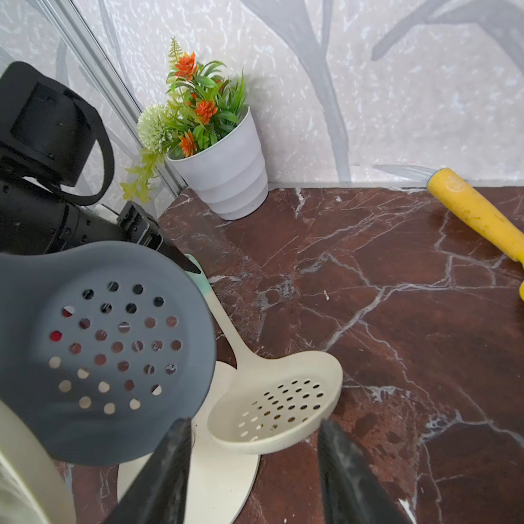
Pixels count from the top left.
### In the image from the wrist camera, what shift lines the gripper up on the potted plant (centimeters)? Positive means right and up.
(-6.7, 6.2)

### What's the camera's distance to the potted plant (centimeters)?
35.3

